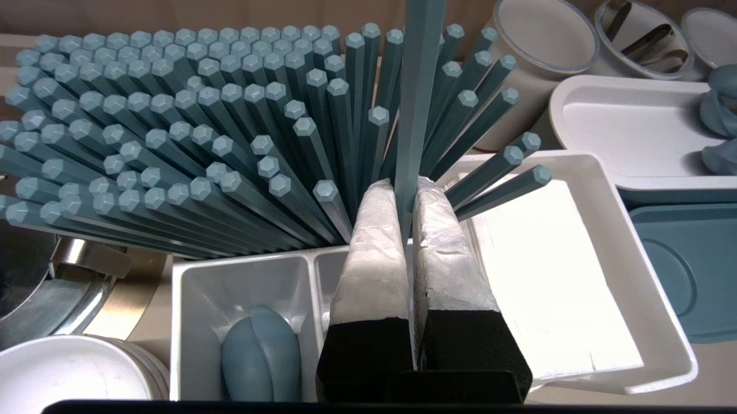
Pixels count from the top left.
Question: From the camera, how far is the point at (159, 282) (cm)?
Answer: 32.8 cm

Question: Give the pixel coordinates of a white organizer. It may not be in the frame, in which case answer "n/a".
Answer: (242, 275)

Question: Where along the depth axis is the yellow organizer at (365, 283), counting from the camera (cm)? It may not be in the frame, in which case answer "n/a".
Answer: n/a

